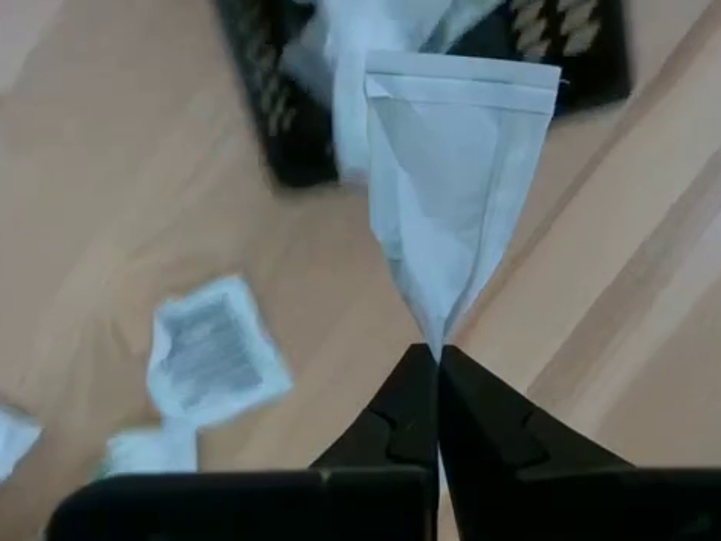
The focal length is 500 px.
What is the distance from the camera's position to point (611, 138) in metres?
0.202

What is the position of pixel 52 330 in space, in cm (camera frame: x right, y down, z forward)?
(-11.5, 2.3, 18.9)

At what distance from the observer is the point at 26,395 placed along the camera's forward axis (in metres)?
0.193

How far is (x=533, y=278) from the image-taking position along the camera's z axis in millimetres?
211

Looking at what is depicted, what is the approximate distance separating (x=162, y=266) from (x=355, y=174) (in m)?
0.092

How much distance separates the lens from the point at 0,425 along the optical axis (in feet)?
0.624

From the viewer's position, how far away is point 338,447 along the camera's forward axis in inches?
2.48

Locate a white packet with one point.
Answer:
(449,185)

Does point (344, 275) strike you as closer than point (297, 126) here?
No

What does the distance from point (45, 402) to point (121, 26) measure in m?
0.141

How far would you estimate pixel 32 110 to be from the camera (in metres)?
0.172

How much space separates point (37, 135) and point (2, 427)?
109 mm

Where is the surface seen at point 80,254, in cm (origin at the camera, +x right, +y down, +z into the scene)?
(-10.2, -0.6, 18.4)

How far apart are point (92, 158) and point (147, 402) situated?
95 mm

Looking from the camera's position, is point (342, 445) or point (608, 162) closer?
point (342, 445)

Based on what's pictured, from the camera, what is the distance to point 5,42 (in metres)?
0.166

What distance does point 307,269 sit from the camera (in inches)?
7.75

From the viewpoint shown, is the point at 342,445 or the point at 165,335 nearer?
the point at 342,445
